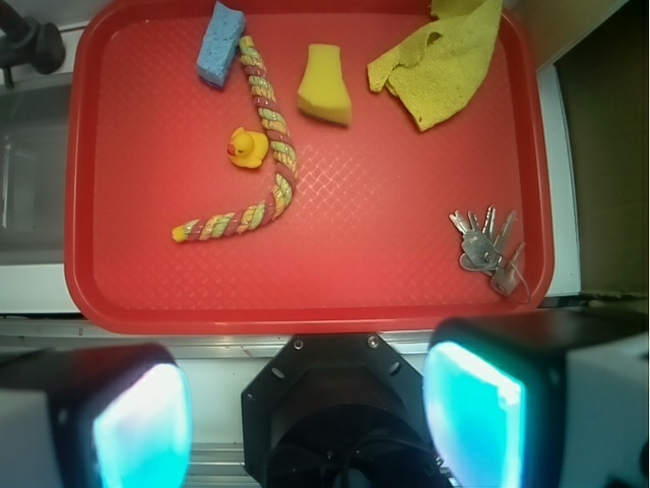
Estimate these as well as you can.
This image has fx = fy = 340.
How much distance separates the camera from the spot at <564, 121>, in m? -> 0.303 m
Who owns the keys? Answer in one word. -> Unknown
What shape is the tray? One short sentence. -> The tray is a rectangle with rounded corners.
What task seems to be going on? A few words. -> Robot picking objects from a tray
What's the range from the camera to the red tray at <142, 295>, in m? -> 0.280 m
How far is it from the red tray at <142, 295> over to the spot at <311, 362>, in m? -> 0.152 m
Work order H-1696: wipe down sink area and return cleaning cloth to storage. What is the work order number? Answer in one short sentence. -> The work order number is H-1696.
